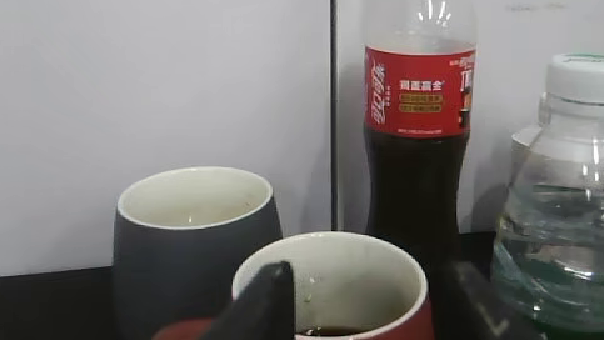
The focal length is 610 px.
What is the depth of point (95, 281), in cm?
39.8
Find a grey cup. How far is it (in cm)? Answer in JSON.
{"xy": [196, 246], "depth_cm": 29.3}
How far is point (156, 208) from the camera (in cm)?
34.4
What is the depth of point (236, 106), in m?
0.412
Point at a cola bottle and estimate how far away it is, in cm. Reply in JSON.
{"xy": [419, 25], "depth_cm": 32.2}
